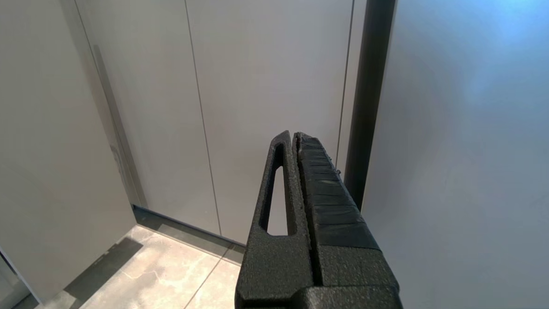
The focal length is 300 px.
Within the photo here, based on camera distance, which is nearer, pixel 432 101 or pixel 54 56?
pixel 432 101

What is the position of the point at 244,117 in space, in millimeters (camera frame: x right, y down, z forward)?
(-67, -80, 643)

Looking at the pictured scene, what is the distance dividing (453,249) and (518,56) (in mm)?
321

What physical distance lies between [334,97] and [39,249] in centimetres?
75.9

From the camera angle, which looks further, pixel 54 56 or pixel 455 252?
pixel 54 56

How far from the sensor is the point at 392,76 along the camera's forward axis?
1.372ft

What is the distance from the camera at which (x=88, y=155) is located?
743 mm

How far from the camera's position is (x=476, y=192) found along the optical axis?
1.450 ft

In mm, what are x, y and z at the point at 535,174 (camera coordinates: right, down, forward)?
(347, 26, 394)

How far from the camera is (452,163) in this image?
1.435 feet

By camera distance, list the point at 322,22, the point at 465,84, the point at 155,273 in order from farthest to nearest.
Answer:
the point at 155,273, the point at 322,22, the point at 465,84

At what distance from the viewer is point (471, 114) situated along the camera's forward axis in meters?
0.40

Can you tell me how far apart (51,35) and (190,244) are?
26.98 inches

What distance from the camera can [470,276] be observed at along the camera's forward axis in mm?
517

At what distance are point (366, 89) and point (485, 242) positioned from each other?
0.31 m

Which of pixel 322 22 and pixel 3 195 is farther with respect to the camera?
pixel 3 195

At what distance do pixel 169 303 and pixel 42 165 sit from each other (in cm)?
48.8

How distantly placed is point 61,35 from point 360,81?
0.62 metres

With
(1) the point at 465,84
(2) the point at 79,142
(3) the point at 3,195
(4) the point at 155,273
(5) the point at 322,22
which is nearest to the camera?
(1) the point at 465,84

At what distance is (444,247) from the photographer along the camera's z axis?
1.678ft

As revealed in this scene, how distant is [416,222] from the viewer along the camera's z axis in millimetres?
512

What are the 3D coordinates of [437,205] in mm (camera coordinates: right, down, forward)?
(263, 83, 480)

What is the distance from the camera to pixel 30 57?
22.72 inches
